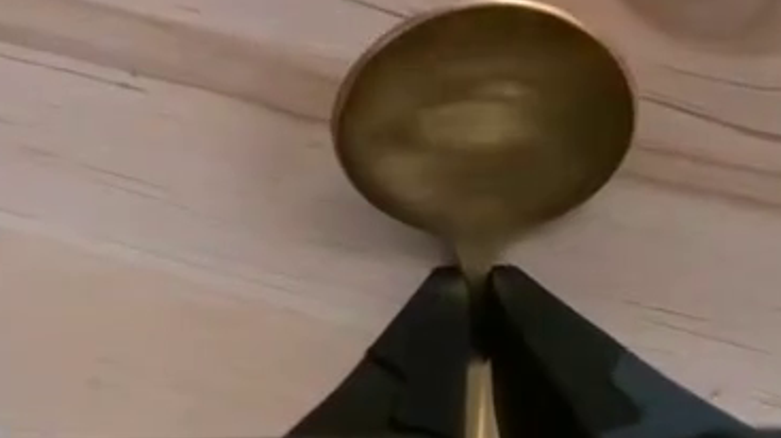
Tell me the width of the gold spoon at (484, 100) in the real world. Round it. 4 cm.
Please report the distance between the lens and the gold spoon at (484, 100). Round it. 9 cm.
